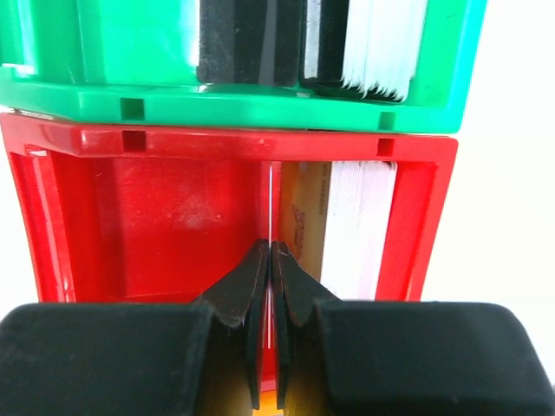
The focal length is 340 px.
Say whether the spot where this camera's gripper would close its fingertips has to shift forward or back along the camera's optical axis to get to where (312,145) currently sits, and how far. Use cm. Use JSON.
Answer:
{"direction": "back", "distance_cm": 2.8}

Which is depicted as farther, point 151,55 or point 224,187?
point 224,187

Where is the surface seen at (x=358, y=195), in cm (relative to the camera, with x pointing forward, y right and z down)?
(15.9, 3.9, -0.5)

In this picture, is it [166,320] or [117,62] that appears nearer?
[166,320]

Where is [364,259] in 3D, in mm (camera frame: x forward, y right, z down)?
(173, 45, 27)

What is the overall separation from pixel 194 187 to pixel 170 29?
0.263ft

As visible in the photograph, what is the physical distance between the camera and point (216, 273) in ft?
0.700

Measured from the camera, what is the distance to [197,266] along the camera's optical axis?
20.8 cm

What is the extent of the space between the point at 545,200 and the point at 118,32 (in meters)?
0.318

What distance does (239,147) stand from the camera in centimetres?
11.4

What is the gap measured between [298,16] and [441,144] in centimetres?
10.0

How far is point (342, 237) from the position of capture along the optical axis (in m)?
0.165

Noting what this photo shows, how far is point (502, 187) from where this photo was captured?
253 millimetres

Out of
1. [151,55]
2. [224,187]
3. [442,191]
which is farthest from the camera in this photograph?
[224,187]

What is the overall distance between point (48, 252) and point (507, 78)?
0.934 feet

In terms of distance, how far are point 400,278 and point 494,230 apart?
0.493 ft

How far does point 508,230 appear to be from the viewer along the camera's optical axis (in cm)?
27.0

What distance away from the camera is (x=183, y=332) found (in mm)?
33

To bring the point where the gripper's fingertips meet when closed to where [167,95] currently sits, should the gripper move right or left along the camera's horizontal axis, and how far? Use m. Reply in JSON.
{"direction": "left", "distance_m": 0.031}

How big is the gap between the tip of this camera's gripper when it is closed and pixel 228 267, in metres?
0.073

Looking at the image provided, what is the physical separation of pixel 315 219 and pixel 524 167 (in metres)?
0.189

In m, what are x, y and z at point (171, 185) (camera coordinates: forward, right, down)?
(0.188, -0.058, -0.012)

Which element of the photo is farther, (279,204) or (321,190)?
(279,204)

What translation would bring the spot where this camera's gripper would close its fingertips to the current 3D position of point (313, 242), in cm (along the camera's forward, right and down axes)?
(2.4, 2.2, -0.1)

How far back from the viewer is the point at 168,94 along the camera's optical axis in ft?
0.347

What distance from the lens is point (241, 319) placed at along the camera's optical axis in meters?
0.066

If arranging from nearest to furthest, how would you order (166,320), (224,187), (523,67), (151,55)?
(166,320) < (151,55) < (224,187) < (523,67)
